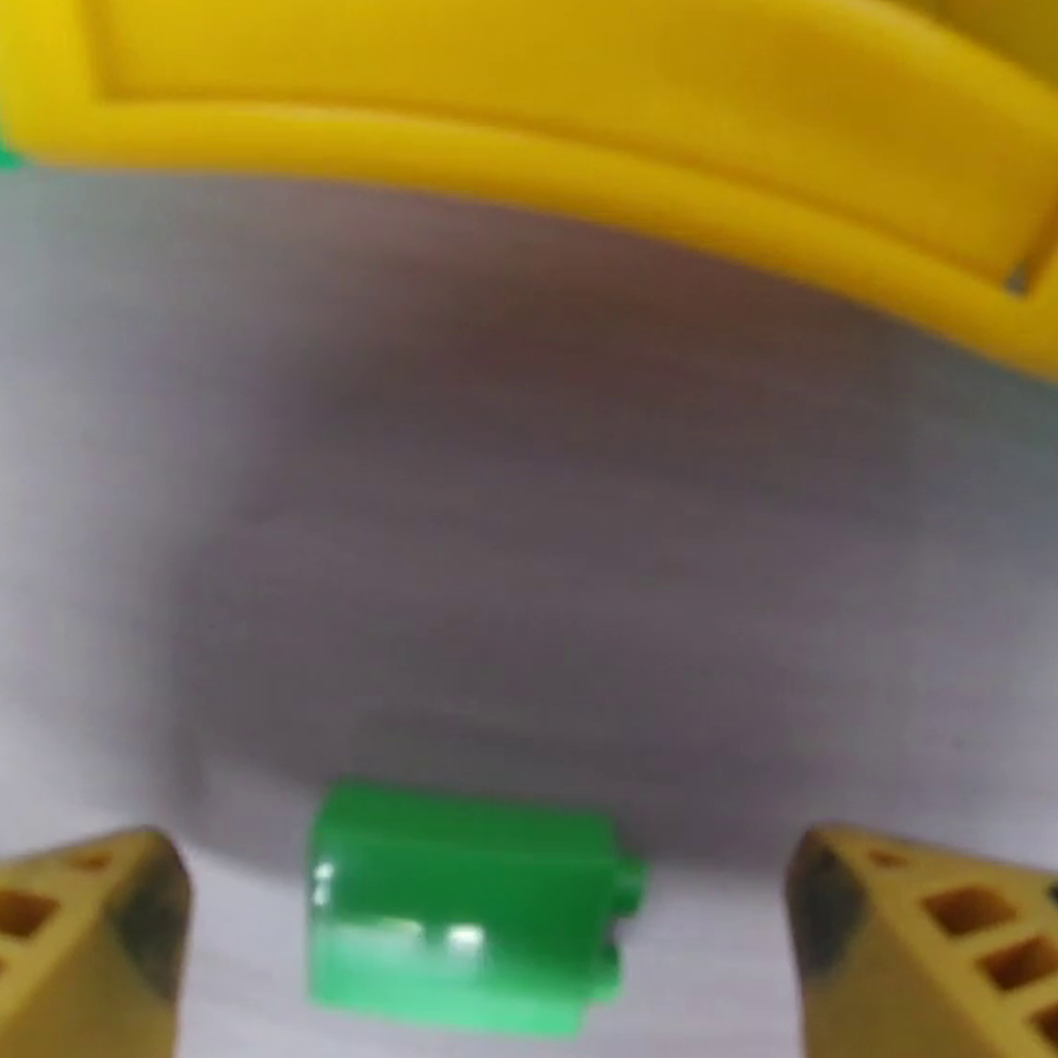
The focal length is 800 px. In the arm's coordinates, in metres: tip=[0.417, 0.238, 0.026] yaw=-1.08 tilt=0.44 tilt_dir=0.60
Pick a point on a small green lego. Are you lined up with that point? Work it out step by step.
Small green lego: at (466, 921)
Going straight down, the gripper lands at: (515, 880)
Gap right in the image ≈ -0.006 m
Gap up in the image ≈ -0.006 m
Image right, in the arm's axes = (cos(yaw), sin(yaw)) = (cos(-1.08), sin(-1.08)) = (0.471, -0.882)
Image up, in the arm's axes = (-sin(yaw), cos(yaw)) = (0.882, 0.471)
Move = gap right * image right + gap up * image up = -0.006 * (0.471, -0.882) + (-0.006) * (0.882, 0.471) = (-0.008, 0.002) m
Goal = tip + move = (0.417, 0.238) + (-0.008, 0.002) = (0.409, 0.240) m
Distance to move = sqrt((-0.008)^2 + 0.002^2) = 0.008 m
Lined up (within 0.02 m)? 0.008 < 0.02, so yes
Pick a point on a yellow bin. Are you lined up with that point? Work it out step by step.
Yellow bin: at (598, 82)
Going straight down, the gripper lands at: (515, 880)
Gap right in the image ≈ 0.008 m
Gap up in the image ≈ 0.082 m
Image right, in the arm's axes = (cos(yaw), sin(yaw)) = (cos(-1.08), sin(-1.08)) = (0.471, -0.882)
Image up, in the arm's axes = (-sin(yaw), cos(yaw)) = (0.882, 0.471)
Move = gap right * image right + gap up * image up = 0.008 * (0.471, -0.882) + 0.082 * (0.882, 0.471) = (0.076, 0.032) m
Goal = tip + move = (0.417, 0.238) + (0.076, 0.032) = (0.493, 0.270) m
Distance to move = sqrt(0.076^2 + 0.032^2) = 0.082 m
Lined up (within 0.02 m)? 0.082 >= 0.02, so no
